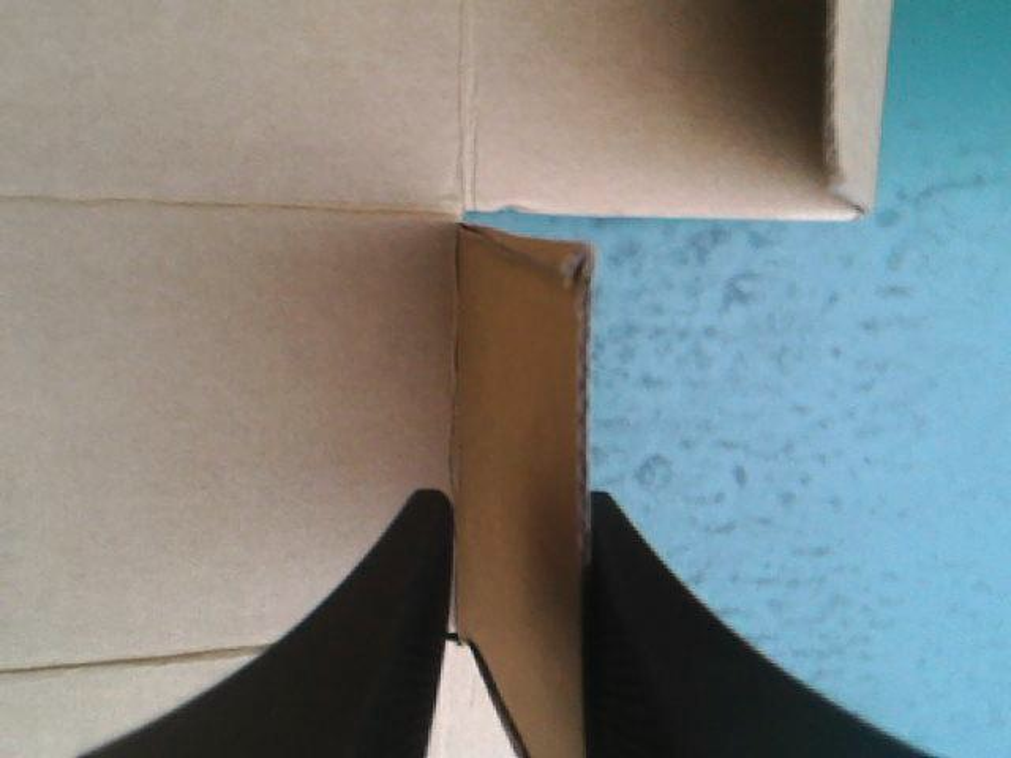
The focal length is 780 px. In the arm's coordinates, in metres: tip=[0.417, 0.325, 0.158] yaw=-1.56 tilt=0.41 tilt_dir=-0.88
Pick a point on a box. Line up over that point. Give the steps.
Box: pixel (244, 275)
Where the gripper would land: (433, 462)
Gap right in the picture ≈ -0.039 m
Gap up in the picture ≈ 0.040 m
Picture right, in the arm's axes = (cos(yaw), sin(yaw)) = (cos(-1.56), sin(-1.56)) = (0.011, -1.000)
Picture up, in the arm's axes = (-sin(yaw), cos(yaw)) = (1.000, 0.011)
Move = gap right * picture right + gap up * picture up = -0.039 * (0.011, -1.000) + 0.040 * (1.000, 0.011) = (0.040, 0.039) m
Target = tip + move = (0.417, 0.325) + (0.040, 0.039) = (0.457, 0.364) m
Distance to move = sqrt(0.040^2 + 0.039^2) = 0.056 m
Lined up before moving (within 0.02 m)? 0.056 >= 0.02, so no
